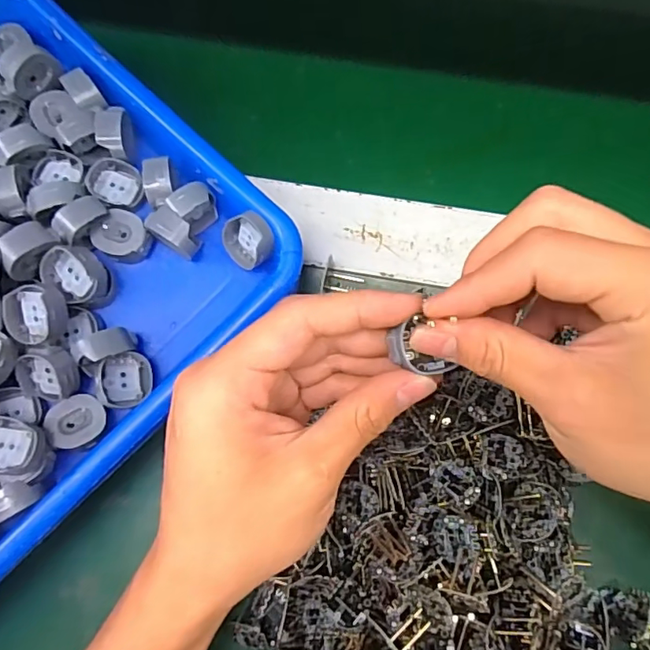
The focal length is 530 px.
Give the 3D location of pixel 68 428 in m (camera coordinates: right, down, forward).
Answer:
(-0.127, 0.052, 0.273)

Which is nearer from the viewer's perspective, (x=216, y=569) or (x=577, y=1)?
(x=216, y=569)

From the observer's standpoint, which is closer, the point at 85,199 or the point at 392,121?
the point at 85,199

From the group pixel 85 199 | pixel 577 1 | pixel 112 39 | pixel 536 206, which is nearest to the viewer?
pixel 536 206

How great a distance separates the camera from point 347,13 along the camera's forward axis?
97.7 cm

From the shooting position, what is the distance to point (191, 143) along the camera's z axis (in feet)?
0.950

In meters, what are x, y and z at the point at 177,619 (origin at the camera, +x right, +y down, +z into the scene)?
(-0.052, 0.105, 0.190)

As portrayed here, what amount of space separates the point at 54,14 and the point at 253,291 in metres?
0.187

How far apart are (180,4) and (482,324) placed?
1135mm

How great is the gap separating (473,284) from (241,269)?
0.514ft

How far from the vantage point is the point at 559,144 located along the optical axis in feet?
1.134

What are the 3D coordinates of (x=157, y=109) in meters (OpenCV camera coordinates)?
(-0.087, -0.113, 0.293)

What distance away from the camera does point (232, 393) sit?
0.579 ft

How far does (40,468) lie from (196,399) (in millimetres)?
135

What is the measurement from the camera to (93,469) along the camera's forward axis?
0.256 m

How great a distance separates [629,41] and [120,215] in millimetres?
968

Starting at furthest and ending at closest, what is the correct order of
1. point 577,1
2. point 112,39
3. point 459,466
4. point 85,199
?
1. point 577,1
2. point 112,39
3. point 85,199
4. point 459,466

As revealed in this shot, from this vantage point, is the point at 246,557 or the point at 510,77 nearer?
the point at 246,557

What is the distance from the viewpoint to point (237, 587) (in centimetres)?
18.8

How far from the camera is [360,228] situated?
1.057ft

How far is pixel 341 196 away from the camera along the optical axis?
1.077ft

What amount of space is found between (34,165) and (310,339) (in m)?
0.214

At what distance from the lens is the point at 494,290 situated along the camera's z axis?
0.170m
